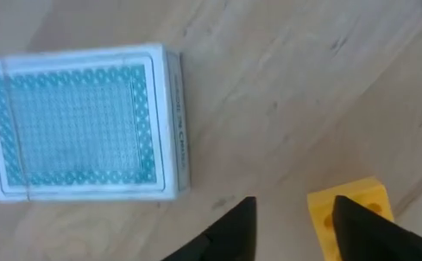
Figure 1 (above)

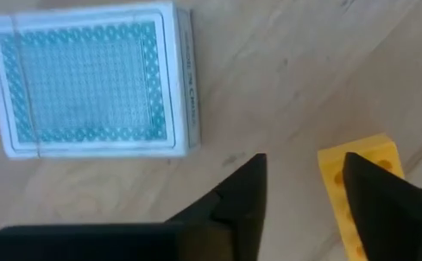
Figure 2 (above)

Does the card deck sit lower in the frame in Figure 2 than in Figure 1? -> no
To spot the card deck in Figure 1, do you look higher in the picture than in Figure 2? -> no
